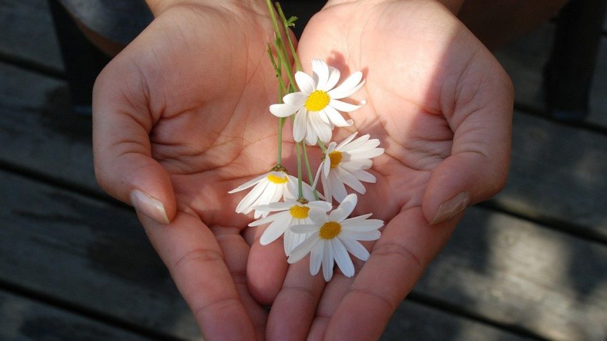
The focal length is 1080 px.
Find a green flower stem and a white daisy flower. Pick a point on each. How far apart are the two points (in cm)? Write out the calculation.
Green flower stem: at (279, 41), depth ≈ 52.8 cm
White daisy flower: at (319, 102), depth ≈ 51.4 cm
Offset in the image plane ≈ 3.6 cm
Depth offset = 52.8 − 51.4 = 1.4 cm
Total distance = √(offset in the image plane² + depth offset²) = √(3.6² + 1.4²) = 3.9 cm
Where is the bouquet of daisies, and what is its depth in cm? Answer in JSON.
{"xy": [334, 169], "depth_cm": 50.2}
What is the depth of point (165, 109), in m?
0.504
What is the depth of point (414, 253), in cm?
47.1
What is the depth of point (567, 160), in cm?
73.1
